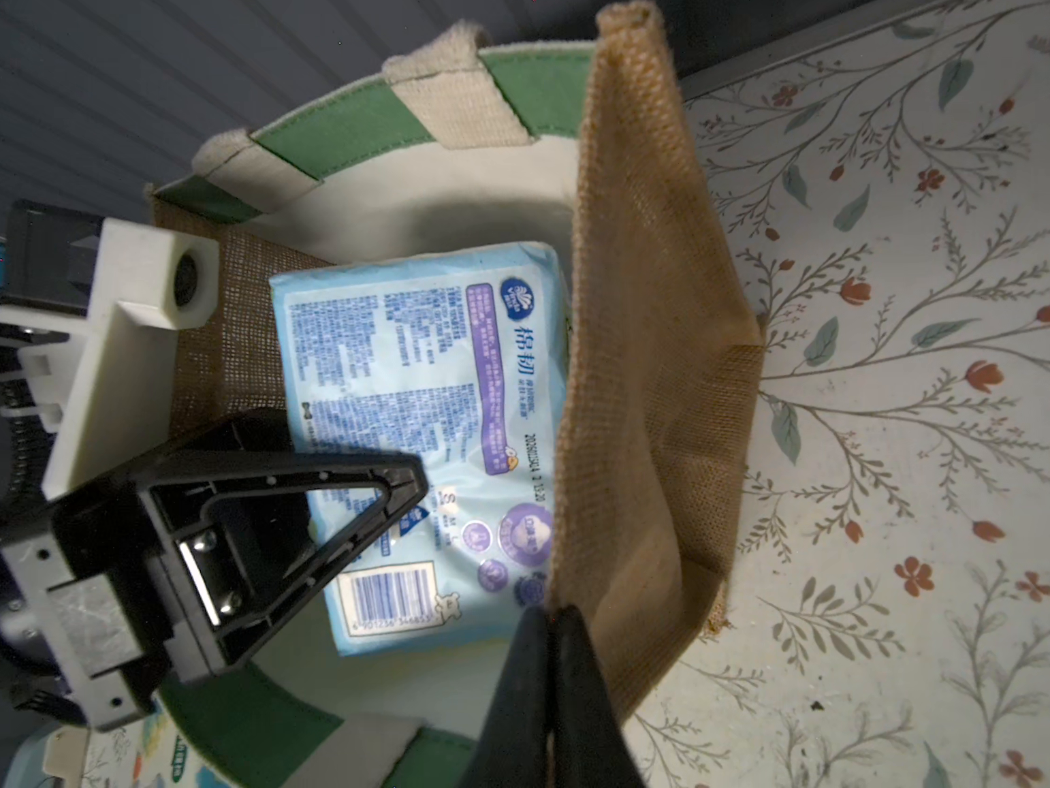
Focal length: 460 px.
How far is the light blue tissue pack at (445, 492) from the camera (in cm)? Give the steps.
Real span ≈ 13.0 cm
Opposite edges: (414, 257), (465, 641)
Span in pixels = √((465 - 414)² + (641 - 257)²) = 387 px
Distance = focal length × real span / span in pixels = 460 × 13.0 / 387 = 15.5 cm
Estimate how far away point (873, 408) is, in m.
0.263
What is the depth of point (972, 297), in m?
0.254
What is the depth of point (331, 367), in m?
0.163
